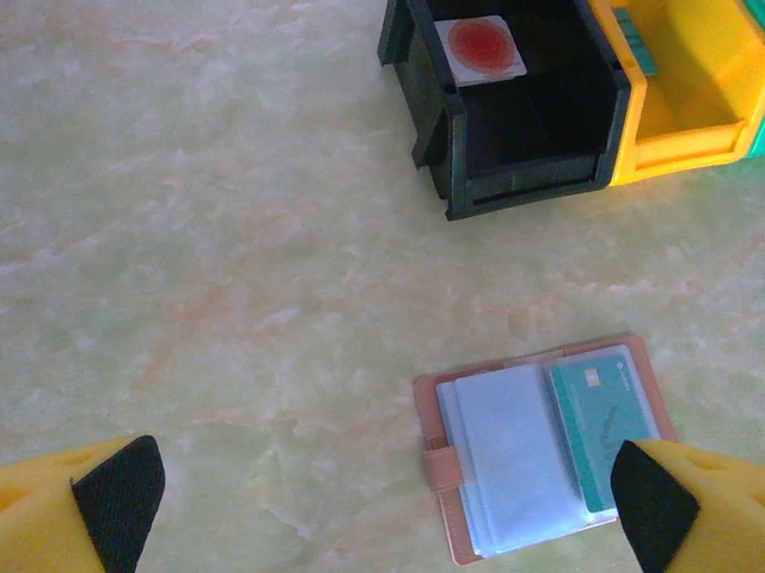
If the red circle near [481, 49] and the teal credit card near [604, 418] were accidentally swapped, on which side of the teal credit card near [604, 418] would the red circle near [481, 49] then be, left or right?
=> Right
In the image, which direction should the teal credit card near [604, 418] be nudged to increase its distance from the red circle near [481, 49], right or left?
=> Right
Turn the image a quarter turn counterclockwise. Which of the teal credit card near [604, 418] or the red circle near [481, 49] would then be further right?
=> The teal credit card
